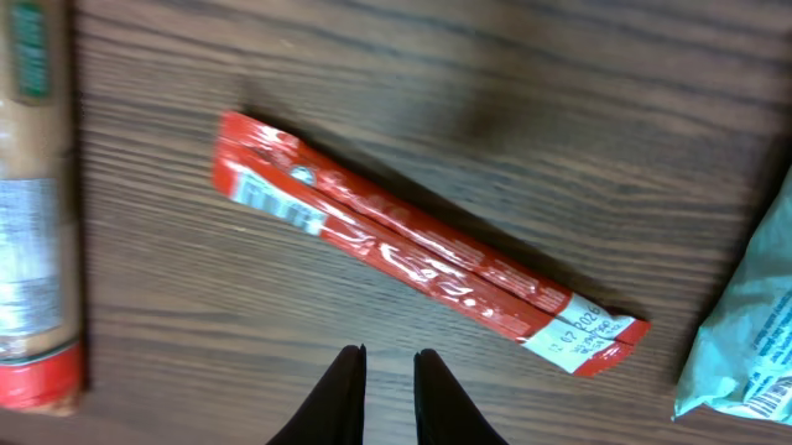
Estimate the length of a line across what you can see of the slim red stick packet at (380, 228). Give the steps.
Real size ≈ 15.6 cm
Opposite edges: (218, 145), (627, 354)
Apparent size = √((627 − 218)² + (354 − 145)²) = 459 px
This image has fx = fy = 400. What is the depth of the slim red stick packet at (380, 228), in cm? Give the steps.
Depth = focal length × real size ÷ apparent size = 400 × 15.6 ÷ 459 = 13.6 cm
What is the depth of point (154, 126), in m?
0.139
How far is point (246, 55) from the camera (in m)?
0.121
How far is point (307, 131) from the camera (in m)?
0.129
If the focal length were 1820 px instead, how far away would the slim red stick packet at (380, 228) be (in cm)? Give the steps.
Depth = focal length × real size ÷ apparent size = 1820 × 15.6 ÷ 459 = 61.9 cm
